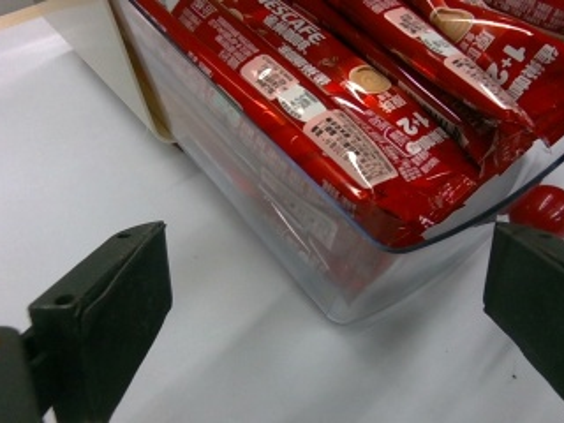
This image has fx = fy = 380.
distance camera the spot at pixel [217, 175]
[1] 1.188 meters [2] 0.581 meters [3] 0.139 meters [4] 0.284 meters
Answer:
[3] 0.139 meters
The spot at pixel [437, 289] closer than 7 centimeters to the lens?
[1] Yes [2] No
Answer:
[2] No
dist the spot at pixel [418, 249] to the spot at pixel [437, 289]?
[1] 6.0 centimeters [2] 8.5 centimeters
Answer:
[1] 6.0 centimeters
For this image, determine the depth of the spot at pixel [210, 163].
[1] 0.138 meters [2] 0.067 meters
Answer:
[1] 0.138 meters
